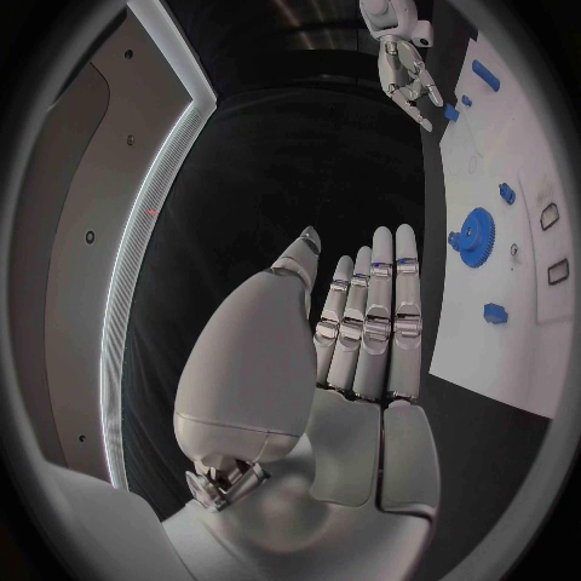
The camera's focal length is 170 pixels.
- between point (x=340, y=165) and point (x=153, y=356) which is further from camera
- Point (x=153, y=356) is deeper.
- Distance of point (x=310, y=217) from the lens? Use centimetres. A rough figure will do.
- About 62 cm from the camera.
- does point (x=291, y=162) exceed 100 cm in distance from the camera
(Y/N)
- N.
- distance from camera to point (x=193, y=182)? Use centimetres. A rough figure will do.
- Close to 88 cm.
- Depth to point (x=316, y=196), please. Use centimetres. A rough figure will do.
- Maybe 63 cm.
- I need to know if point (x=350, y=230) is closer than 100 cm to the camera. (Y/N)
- Y.
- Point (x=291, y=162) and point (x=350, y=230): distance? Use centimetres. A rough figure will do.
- Just about 39 cm.
